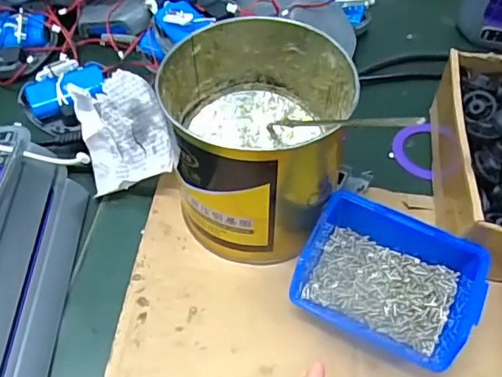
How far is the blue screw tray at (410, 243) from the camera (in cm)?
34.2
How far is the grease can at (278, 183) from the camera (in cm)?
36.1
